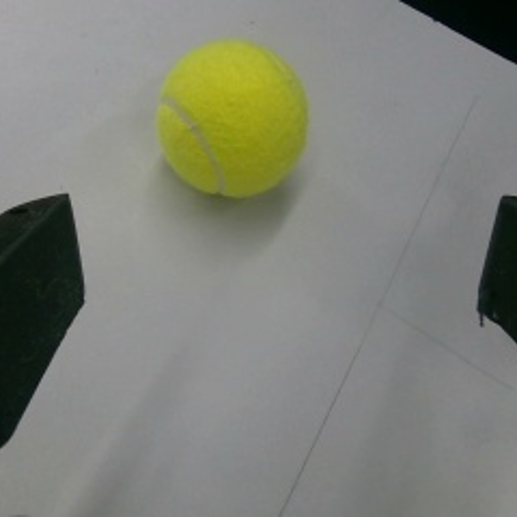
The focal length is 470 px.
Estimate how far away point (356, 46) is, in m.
0.317
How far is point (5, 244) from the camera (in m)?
0.075
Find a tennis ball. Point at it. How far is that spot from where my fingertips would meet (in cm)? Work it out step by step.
Where the fingertips would meet: pixel (272, 238), depth ~ 10.8 cm
Tennis ball: pixel (231, 110), depth ~ 17.8 cm
Forward = object depth - fingertip depth = 17.8 - 10.8 = 7.0 cm
Right of the fingertips ~ -1.2 cm
Down from the fingertips ~ -5.2 cm
Distance = sqrt(forward**2 + right**2 + down**2) = sqrt(7.0**2 + (-1.2)**2 + (-5.2)**2) = 8.8 cm
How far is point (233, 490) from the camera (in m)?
0.166
